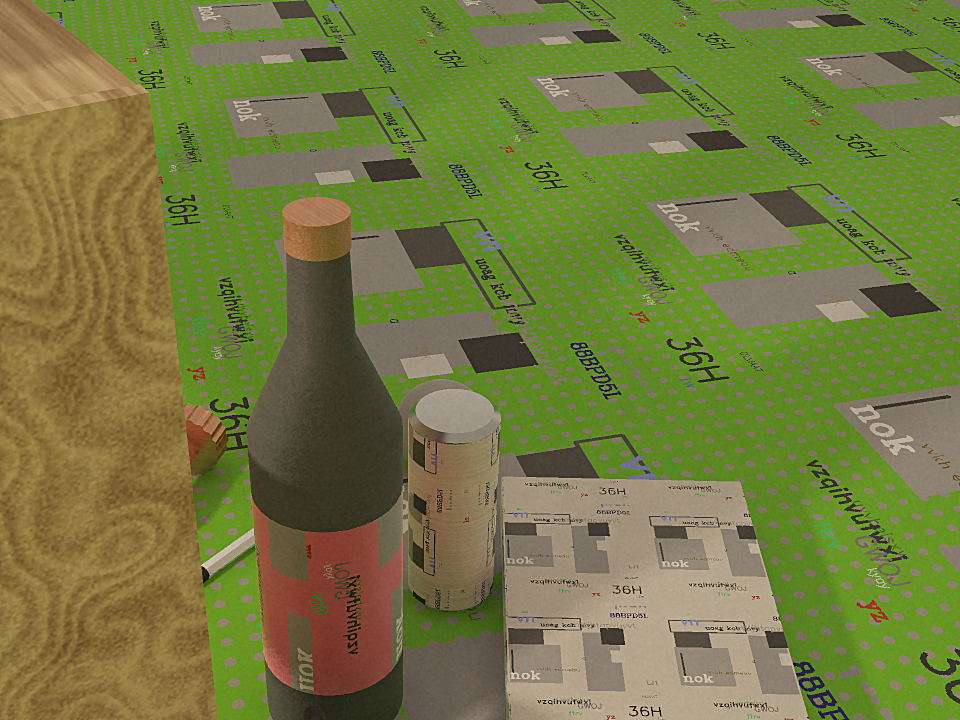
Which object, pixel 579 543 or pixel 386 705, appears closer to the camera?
pixel 386 705

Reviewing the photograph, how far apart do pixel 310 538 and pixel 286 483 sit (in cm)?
3.2

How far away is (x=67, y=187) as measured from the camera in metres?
0.421

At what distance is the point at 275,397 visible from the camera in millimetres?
600

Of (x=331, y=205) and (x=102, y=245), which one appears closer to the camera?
(x=102, y=245)

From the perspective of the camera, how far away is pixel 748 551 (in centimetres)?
80.2

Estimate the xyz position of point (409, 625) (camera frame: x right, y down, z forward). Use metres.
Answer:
(-0.043, 0.160, 0.776)

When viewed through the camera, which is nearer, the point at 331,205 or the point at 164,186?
the point at 331,205

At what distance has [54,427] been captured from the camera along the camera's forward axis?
45.9cm

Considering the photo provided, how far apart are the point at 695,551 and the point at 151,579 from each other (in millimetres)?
390

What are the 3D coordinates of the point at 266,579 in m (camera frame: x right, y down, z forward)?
(-0.108, 0.111, 0.650)

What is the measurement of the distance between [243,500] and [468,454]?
8.70 inches

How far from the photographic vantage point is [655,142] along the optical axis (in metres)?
1.434

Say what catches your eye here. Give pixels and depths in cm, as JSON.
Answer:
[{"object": "can", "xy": [452, 498], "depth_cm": 73.5}]

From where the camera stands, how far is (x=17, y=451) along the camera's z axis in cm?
45.5

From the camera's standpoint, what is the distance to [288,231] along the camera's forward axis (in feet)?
1.843

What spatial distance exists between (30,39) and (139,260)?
0.093 metres

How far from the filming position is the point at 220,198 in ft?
4.185
